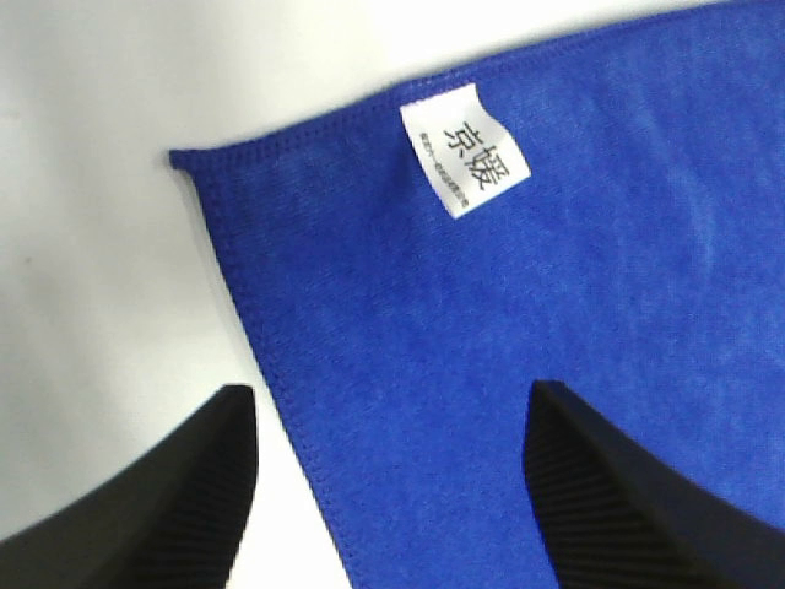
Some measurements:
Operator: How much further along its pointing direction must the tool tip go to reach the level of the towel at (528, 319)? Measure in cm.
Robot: Approximately 8.2 cm.
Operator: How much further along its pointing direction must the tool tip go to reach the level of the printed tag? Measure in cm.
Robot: Approximately 6.8 cm.
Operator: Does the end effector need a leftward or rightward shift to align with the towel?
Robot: Should be right.
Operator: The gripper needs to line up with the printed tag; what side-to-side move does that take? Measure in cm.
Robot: Roughly 2.2 cm right.
